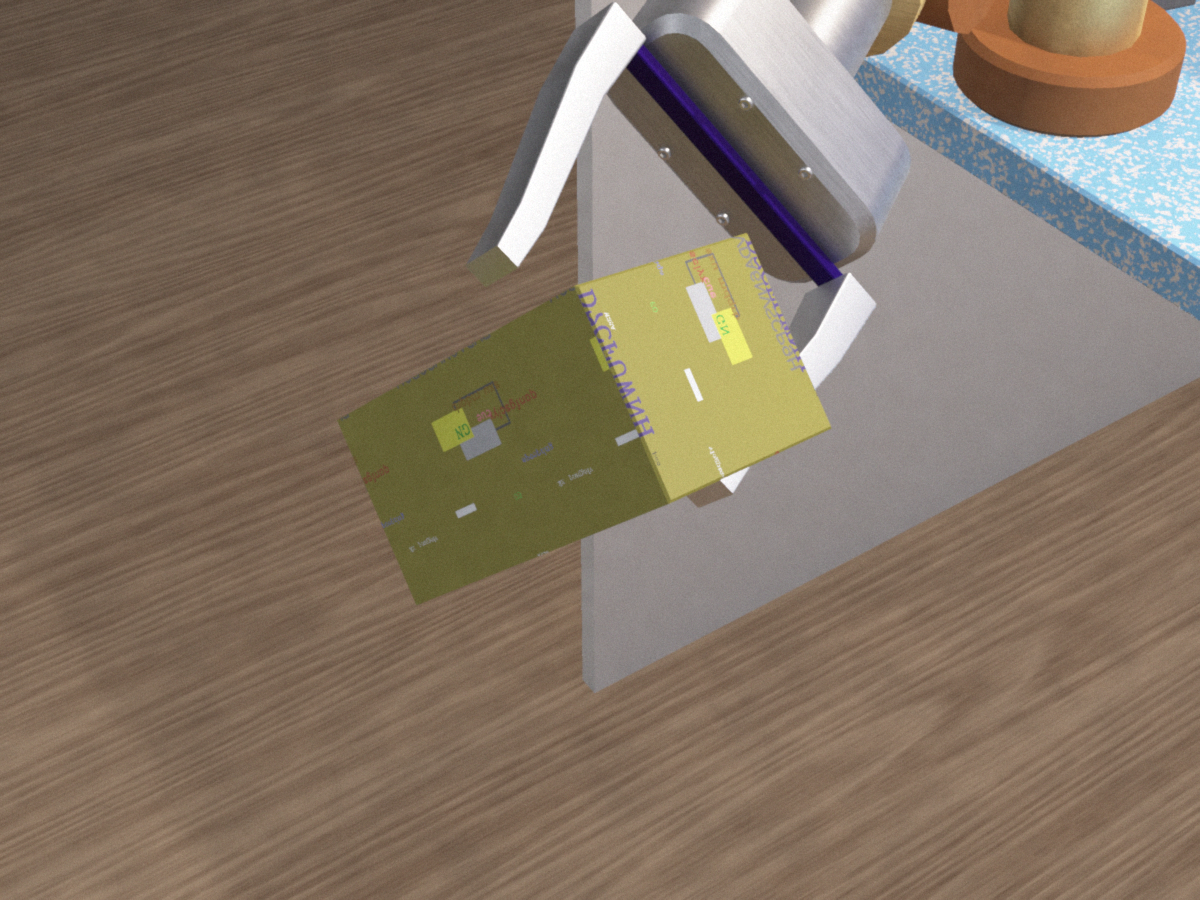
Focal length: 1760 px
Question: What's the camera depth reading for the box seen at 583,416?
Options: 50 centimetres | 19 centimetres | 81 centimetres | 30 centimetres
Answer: 50 centimetres

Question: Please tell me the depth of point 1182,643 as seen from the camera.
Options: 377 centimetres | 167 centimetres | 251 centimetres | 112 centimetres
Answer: 167 centimetres

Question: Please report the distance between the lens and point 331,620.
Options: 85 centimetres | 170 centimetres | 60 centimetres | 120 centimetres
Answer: 170 centimetres

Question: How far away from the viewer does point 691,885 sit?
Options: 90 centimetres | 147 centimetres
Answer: 147 centimetres

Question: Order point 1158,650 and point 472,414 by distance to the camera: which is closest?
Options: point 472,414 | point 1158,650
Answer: point 472,414

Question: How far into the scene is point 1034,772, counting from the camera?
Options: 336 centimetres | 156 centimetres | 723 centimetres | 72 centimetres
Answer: 156 centimetres

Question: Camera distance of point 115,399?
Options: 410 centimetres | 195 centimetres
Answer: 195 centimetres

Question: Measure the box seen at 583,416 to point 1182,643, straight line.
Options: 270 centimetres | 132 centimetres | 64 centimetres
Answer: 132 centimetres

